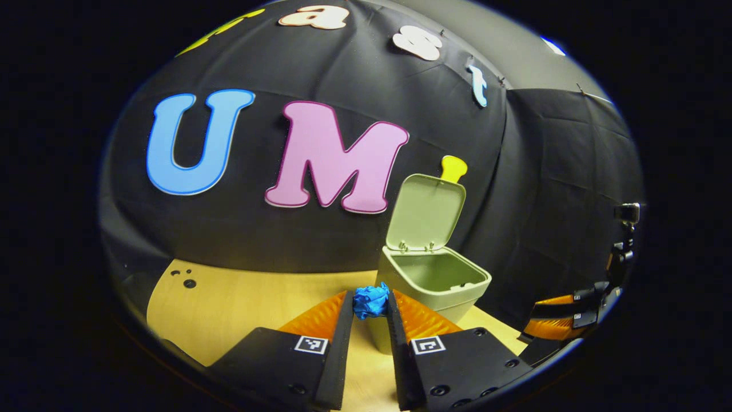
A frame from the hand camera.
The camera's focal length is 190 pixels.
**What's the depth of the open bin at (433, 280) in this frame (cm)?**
47.6 cm

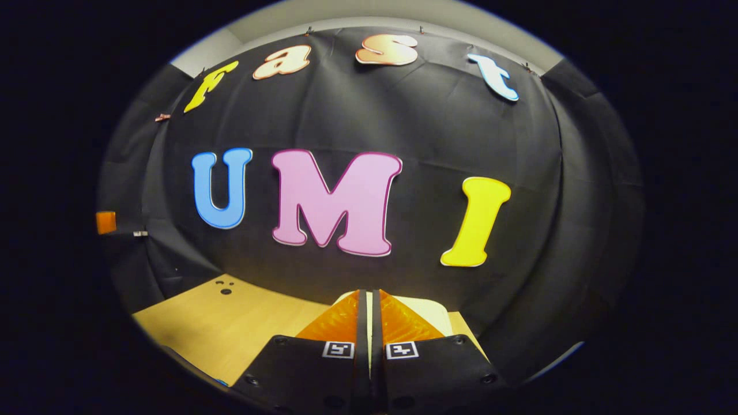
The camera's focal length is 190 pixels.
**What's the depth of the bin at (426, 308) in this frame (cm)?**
29.3 cm

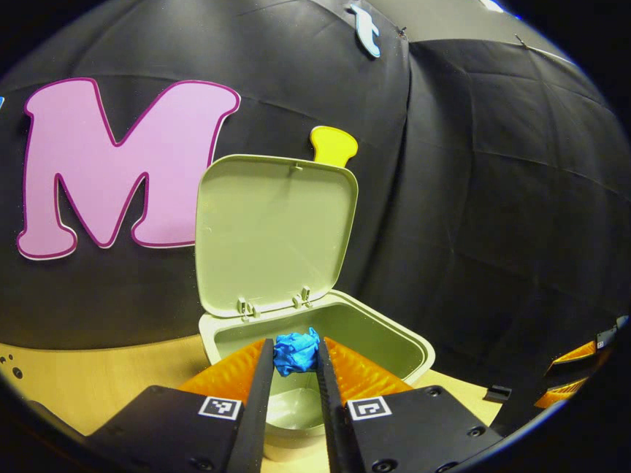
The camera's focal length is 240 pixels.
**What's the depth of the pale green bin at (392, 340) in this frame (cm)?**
24.5 cm

